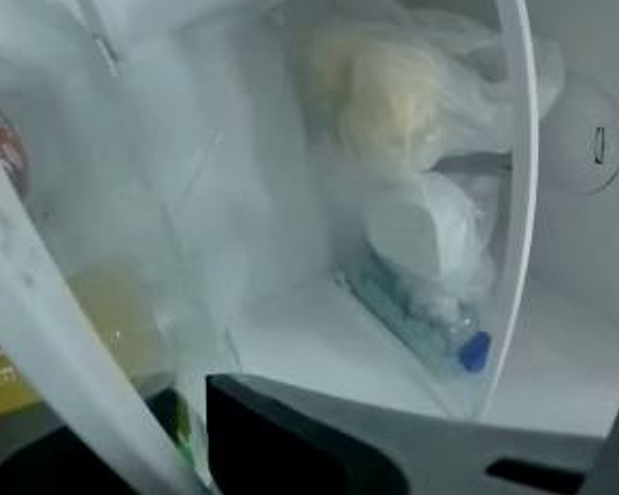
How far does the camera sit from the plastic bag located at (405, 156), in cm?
approximately 28.3cm

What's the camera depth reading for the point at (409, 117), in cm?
approximately 26.5cm

